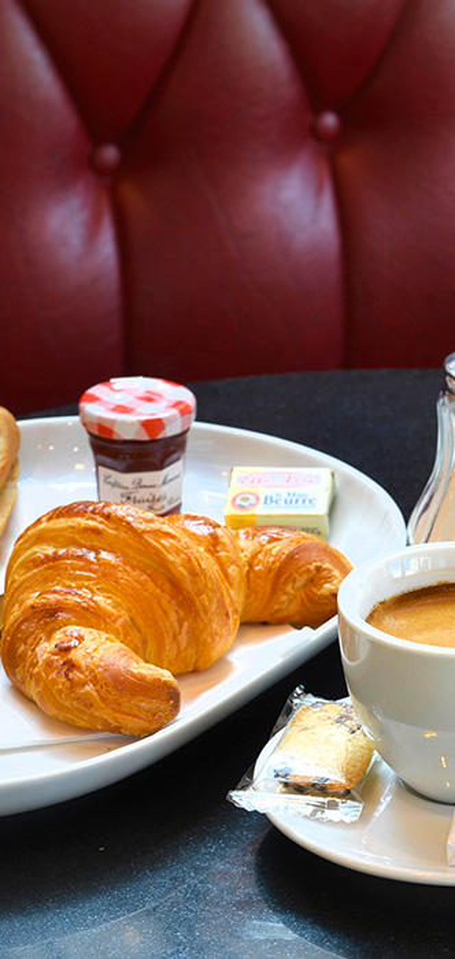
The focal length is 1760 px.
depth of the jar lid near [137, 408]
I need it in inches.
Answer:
25.1 in
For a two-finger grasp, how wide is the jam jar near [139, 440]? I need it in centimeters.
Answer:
3.5 cm
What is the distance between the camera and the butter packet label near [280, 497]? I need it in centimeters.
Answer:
65.7 cm
